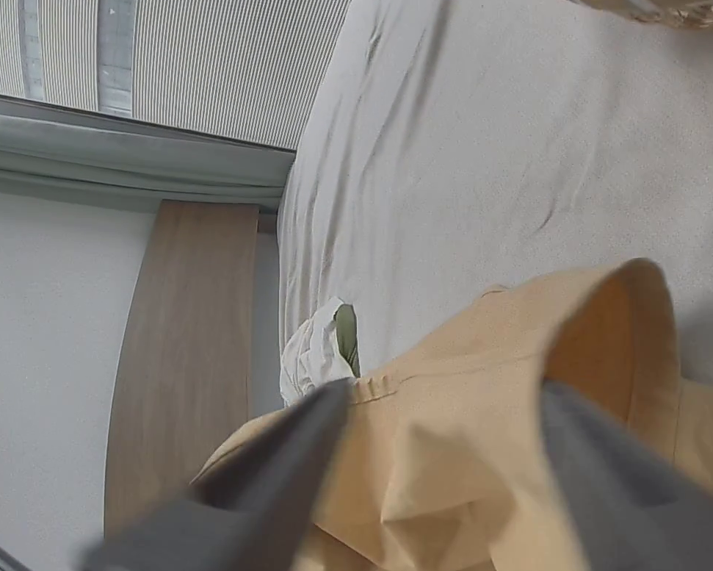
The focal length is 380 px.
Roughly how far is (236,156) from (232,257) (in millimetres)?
360

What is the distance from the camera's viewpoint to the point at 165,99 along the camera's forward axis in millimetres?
1230

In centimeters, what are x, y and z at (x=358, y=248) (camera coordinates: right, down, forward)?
(0.3, -5.5, 57.9)

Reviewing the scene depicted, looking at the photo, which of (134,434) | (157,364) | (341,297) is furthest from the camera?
(157,364)

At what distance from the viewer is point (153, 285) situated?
1257 millimetres

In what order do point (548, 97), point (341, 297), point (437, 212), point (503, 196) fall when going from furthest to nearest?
point (341, 297)
point (437, 212)
point (503, 196)
point (548, 97)

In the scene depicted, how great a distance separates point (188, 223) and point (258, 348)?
0.55 metres

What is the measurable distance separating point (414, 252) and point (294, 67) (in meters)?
1.06

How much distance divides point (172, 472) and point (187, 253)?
0.72 meters

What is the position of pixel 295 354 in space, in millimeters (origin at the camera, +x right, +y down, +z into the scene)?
(-110, 124, 709)

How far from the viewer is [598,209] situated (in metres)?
0.18

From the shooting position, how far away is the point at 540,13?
209mm

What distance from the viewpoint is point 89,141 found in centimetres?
116.2

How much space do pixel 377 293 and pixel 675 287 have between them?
38.0 centimetres

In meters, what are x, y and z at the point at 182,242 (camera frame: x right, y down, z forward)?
(-0.636, -0.134, 1.370)

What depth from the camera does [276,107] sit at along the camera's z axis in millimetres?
1289

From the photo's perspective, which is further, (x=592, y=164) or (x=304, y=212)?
(x=304, y=212)

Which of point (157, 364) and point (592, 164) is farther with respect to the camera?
point (157, 364)

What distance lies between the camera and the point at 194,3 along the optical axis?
955 millimetres

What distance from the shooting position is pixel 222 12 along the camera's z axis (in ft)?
3.24

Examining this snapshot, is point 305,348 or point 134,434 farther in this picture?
point 134,434

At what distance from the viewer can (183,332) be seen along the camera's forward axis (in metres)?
1.20

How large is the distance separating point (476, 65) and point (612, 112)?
0.17 m
